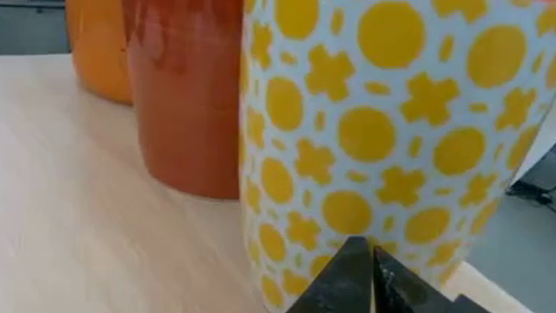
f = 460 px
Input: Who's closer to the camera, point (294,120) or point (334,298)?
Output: In the depth comparison of point (294,120) and point (334,298), the closer one is point (334,298).
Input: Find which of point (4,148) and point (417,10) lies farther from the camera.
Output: In this photo, of point (4,148) and point (417,10), the more distant one is point (4,148).
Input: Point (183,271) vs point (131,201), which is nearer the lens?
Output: In this photo, of point (183,271) and point (131,201), the one closer to the camera is point (183,271).
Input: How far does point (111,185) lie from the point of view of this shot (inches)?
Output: The distance between the camera and point (111,185) comes out to 7.4 inches.
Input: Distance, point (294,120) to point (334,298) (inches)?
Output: The distance of point (294,120) from point (334,298) is about 1.7 inches.
